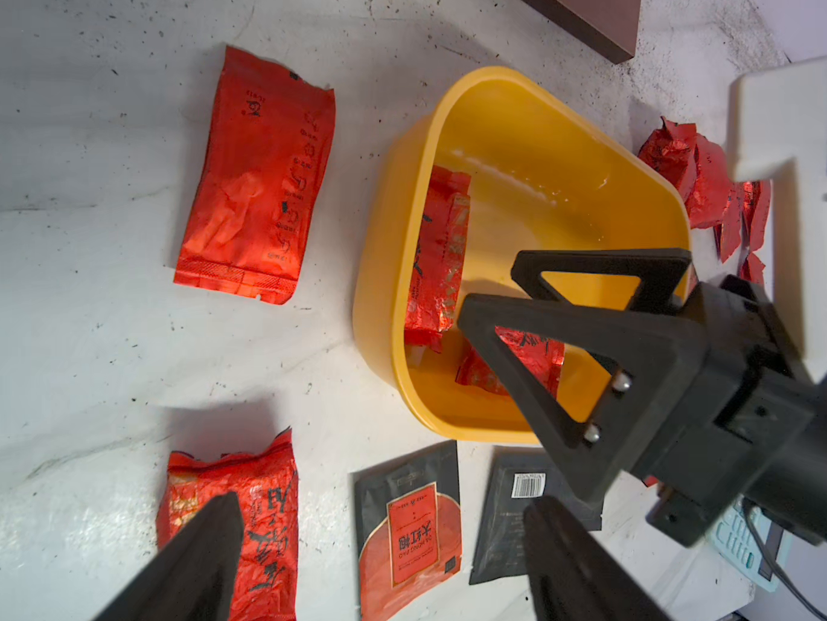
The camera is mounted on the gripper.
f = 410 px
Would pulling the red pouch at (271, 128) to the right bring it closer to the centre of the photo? yes
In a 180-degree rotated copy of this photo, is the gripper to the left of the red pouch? yes
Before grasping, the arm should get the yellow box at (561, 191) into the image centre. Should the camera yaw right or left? right
